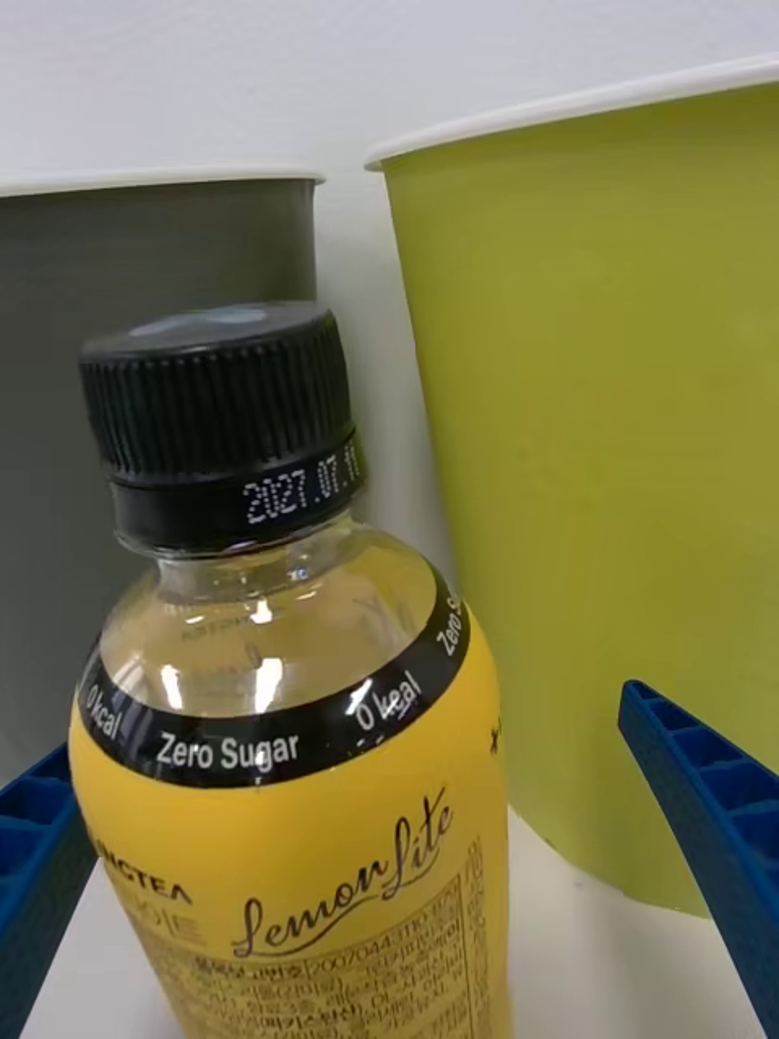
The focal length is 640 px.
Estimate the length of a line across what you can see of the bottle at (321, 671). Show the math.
Physical span ≈ 5.6 cm
Edge pixels: (83, 676), (492, 669)
Span in pixels = √((492 - 83)² + (676 - 669)²) = 409 px
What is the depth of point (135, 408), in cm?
6.6
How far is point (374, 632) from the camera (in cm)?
7.8
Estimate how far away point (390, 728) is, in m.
0.074
